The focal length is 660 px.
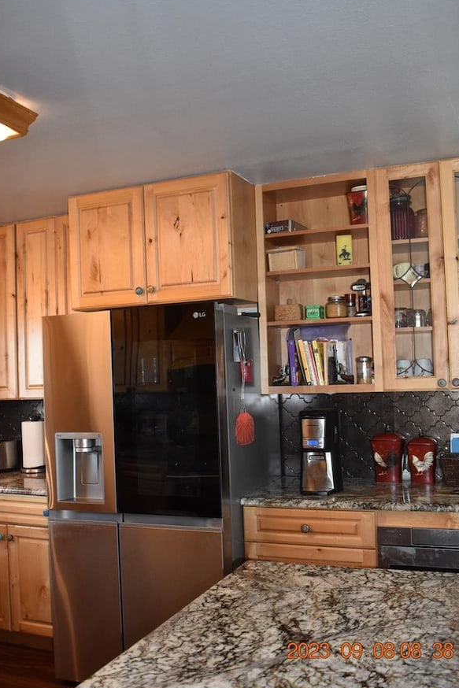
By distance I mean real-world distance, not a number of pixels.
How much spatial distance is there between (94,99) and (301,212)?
1587mm

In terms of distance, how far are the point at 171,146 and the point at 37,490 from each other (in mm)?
1934

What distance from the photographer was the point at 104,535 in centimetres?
317

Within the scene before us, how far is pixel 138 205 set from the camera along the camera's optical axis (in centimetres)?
326

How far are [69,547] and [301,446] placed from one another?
49.1 inches

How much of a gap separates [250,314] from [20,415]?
199cm

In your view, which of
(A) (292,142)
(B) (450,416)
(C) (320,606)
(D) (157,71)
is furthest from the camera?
(B) (450,416)

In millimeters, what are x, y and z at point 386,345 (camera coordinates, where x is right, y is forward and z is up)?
(747, 3135, -9)

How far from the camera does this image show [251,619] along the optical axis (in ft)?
4.80

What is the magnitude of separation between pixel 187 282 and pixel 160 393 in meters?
0.54

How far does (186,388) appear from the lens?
303 centimetres

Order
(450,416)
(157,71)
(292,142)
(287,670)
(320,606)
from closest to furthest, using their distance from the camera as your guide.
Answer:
(287,670)
(320,606)
(157,71)
(292,142)
(450,416)

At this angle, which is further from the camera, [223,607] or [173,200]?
[173,200]

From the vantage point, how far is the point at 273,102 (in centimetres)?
237

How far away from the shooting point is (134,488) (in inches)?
123

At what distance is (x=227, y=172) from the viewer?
121 inches

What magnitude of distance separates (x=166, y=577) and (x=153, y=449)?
22.9 inches

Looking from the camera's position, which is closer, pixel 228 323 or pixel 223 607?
pixel 223 607

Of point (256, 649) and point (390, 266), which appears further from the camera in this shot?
point (390, 266)

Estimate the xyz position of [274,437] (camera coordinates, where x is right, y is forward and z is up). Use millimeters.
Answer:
(244, 3580, -507)

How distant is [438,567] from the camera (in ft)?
9.10

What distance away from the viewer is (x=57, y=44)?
1.90 meters

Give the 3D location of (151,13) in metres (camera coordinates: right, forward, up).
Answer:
(-0.20, 1.75, 0.87)
